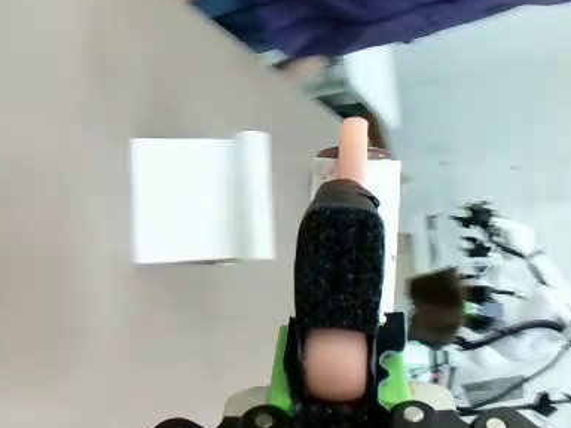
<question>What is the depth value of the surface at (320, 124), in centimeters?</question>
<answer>92 centimeters.</answer>
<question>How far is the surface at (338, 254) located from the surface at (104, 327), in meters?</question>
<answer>0.32 meters.</answer>
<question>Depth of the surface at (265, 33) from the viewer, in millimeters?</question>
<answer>718 millimeters.</answer>
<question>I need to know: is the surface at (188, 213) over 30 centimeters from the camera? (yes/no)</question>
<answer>Yes.</answer>
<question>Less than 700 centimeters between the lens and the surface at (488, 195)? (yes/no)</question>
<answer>Yes.</answer>
